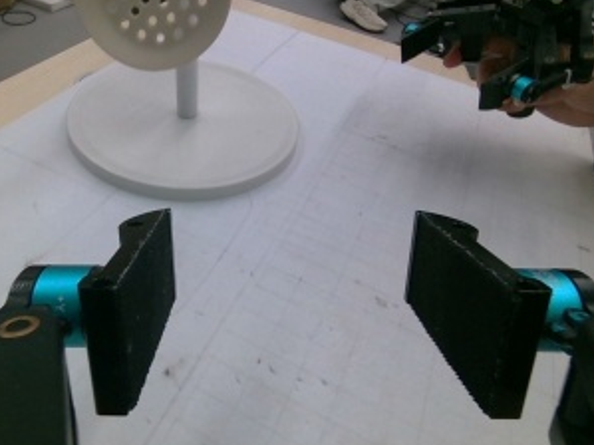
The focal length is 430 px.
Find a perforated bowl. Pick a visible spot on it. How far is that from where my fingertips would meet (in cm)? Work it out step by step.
Where the fingertips would meet: at (287, 249), depth ≈ 11.4 cm
Perforated bowl: at (151, 20), depth ≈ 28.0 cm
Ahead = object depth − fingertip depth = 28.0 − 11.4 = 16.6 cm
Right of the fingertips ≈ -7.4 cm
Down from the fingertips ≈ -13.8 cm
Distance = √(ahead² + right² + down²) = √(16.6² + (-7.4)² + (-13.8)²) = 22.8 cm
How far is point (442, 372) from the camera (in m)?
0.260
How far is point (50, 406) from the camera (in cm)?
5.1
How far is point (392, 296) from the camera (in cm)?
29.5
